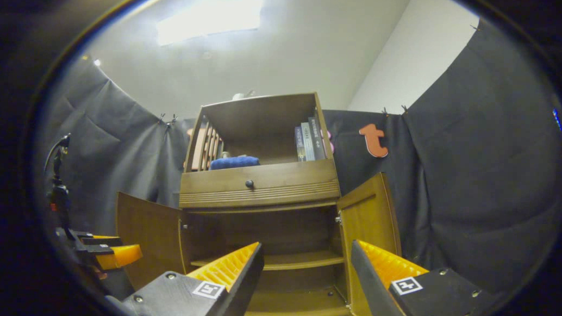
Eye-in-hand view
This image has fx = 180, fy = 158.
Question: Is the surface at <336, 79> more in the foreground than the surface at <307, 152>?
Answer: no

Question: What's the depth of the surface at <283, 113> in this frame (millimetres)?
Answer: 935 mm

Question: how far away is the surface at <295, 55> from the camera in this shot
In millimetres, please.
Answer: 1938 mm

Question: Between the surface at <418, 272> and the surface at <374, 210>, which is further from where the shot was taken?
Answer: the surface at <374, 210>

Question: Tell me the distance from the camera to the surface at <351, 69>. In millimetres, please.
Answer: 2116 mm

